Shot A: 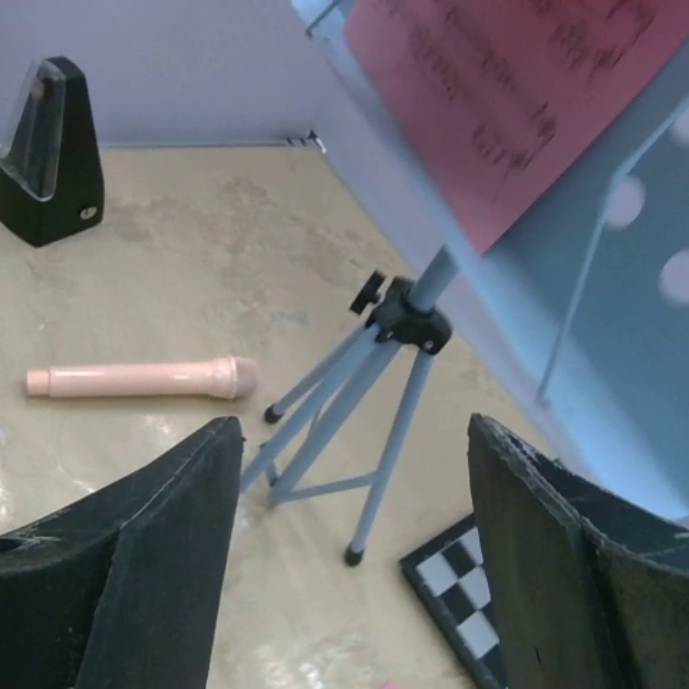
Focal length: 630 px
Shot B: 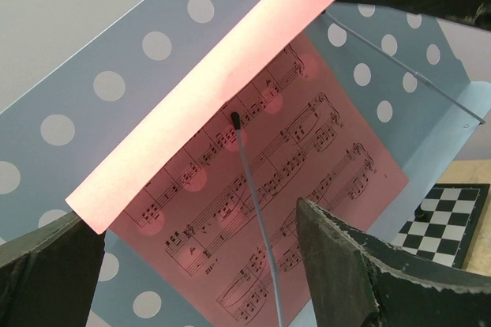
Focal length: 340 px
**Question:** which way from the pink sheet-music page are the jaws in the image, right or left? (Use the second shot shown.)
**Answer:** Left

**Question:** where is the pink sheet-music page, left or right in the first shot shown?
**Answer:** Right

